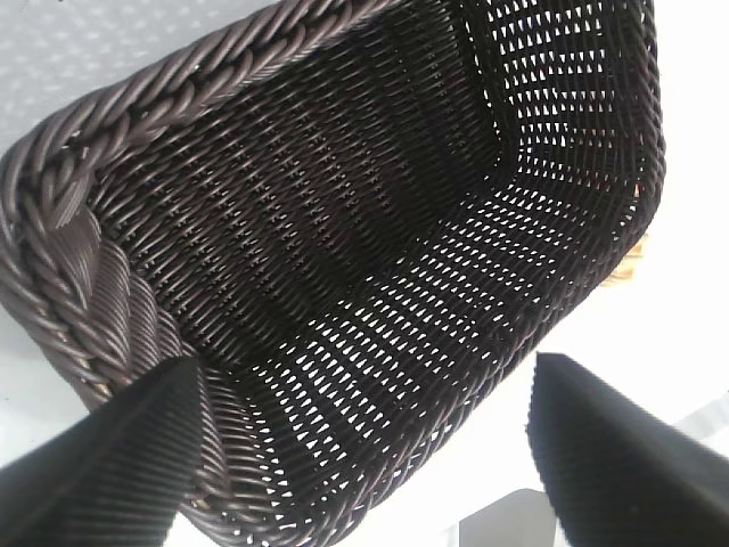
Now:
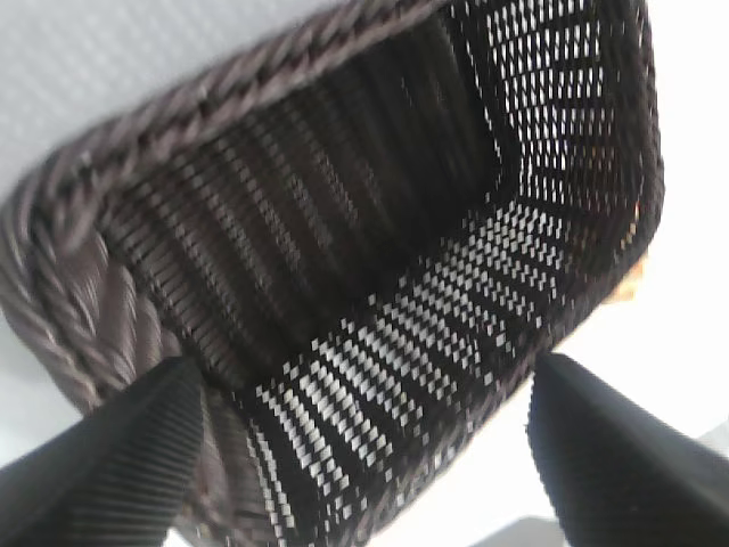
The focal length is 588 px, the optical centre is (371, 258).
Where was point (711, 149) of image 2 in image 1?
[712, 56]
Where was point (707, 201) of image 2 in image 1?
[705, 111]
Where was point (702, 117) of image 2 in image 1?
[705, 20]
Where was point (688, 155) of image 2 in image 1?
[688, 61]
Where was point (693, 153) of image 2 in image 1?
[693, 59]
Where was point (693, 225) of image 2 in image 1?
[688, 137]
